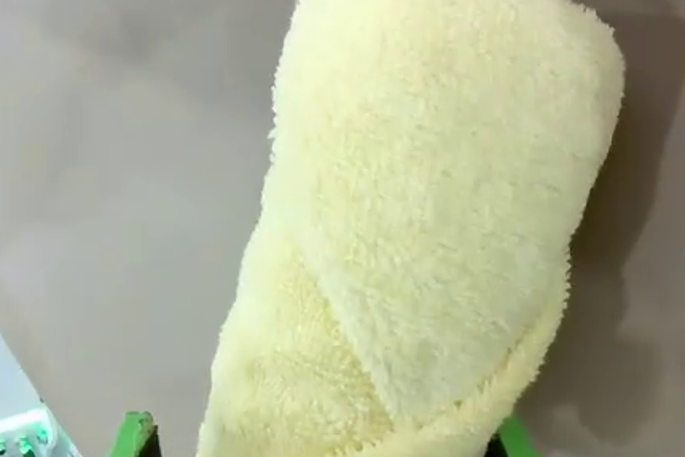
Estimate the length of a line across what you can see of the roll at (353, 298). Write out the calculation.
True span: about 7.6 cm
Opposite edges: (240, 272), (550, 345)
Apparent span = sqrt((550 - 240)^2 + (345 - 272)^2) = 318 px
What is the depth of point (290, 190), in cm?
12.9
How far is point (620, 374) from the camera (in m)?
0.142
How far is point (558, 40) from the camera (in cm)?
10.1
